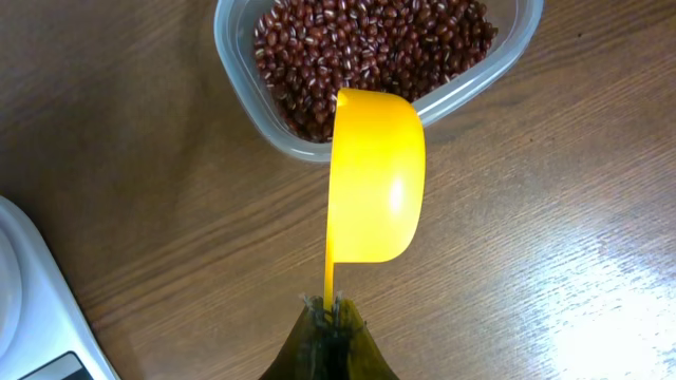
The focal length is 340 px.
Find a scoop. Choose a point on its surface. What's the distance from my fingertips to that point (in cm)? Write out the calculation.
Where the fingertips would meet: at (334, 315), depth ~ 9.5 cm
Scoop: at (376, 183), depth ~ 9.5 cm
Ahead = object depth - fingertip depth = 9.5 - 9.5 = 0.0 cm
Right of the fingertips ~ 1.2 cm
Down from the fingertips ~ -3.7 cm
Distance = sqrt(ahead**2 + right**2 + down**2) = sqrt(0.0**2 + 1.2**2 + (-3.7)**2) = 3.9 cm
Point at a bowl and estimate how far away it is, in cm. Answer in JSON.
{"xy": [520, 30], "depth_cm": 16.8}
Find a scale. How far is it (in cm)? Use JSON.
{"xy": [50, 352], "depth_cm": 24.1}
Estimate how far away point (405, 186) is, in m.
0.097
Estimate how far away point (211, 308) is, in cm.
25.5
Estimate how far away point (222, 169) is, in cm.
25.5
